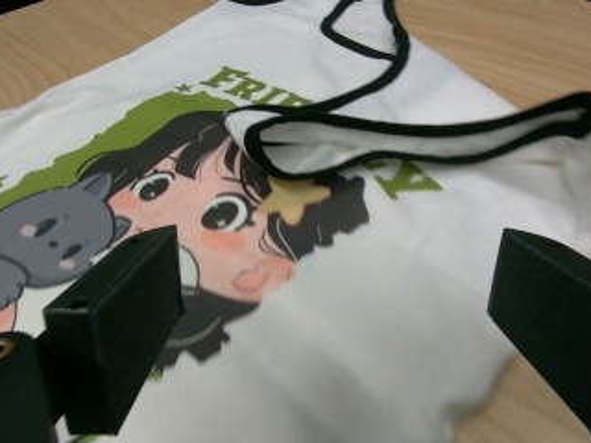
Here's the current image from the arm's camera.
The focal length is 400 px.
is point column 23, row 139 more distant from the lens than point column 567, row 205
=> Yes.
Say whether point column 431, row 283 is located less than 7 cm from the camera that shot this.
=> No.
Give me the direct distance from point column 431, row 283 to point column 567, row 205.
=> Approx. 8.0 cm.
For this image, determine the depth of point column 39, row 191.
=> Approx. 21.7 cm.
If I drew a straight line from point column 337, row 200 to point column 23, row 139, how long would it be?
=> Approx. 19.5 cm.
I need to know: is point column 464, row 48 nearer the camera than point column 337, row 200 is?
=> No.
